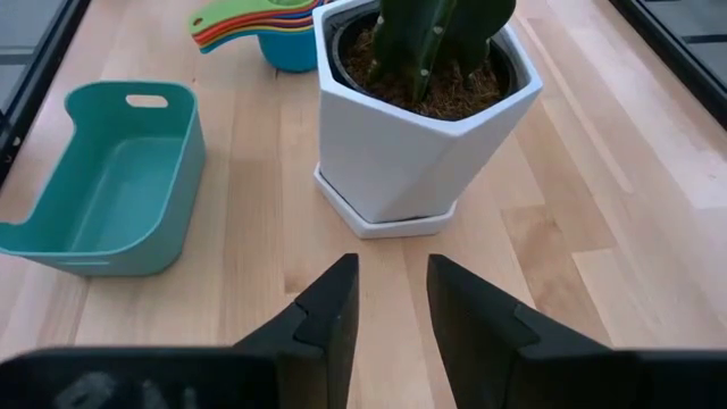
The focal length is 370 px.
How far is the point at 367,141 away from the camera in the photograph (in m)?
0.213

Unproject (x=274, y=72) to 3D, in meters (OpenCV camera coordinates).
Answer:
(-0.098, -0.145, 0.406)

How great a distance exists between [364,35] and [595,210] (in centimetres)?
25.7

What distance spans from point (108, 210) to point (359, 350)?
23.2 cm

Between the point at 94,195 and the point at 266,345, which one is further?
the point at 94,195

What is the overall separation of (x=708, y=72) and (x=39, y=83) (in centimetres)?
74.0

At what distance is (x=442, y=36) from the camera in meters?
0.199

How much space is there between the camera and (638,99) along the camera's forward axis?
420 millimetres

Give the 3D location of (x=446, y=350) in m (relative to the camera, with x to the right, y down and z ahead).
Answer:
(0.020, 0.035, 0.087)

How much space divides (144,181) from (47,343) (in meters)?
0.137

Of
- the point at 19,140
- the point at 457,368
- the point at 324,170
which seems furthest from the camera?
the point at 19,140

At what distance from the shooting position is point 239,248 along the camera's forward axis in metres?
0.291

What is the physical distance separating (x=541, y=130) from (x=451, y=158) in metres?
0.231

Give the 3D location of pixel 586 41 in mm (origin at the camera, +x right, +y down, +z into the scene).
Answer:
(293, -211, 476)

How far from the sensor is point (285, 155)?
344 mm

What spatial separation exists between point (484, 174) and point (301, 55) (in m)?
0.221

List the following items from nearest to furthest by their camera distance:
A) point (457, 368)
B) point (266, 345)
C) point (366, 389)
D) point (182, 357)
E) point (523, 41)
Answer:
point (182, 357)
point (266, 345)
point (457, 368)
point (366, 389)
point (523, 41)

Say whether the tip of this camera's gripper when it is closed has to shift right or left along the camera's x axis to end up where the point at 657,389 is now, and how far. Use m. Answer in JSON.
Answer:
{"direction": "right", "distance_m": 0.018}

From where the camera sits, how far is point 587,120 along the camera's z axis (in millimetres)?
395

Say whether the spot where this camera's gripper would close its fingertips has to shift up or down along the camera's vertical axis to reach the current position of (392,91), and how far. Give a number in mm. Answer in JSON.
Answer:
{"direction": "up", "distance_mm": 86}

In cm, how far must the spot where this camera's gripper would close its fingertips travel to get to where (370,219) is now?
17.3

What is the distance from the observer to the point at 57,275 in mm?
269

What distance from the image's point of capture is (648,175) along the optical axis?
1.177ft

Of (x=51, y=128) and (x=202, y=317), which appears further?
(x=51, y=128)

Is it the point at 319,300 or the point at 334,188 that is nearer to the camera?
the point at 319,300

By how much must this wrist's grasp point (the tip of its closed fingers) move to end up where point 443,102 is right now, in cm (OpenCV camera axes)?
(3.7, -7.7, 10.7)

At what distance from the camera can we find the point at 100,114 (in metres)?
0.310
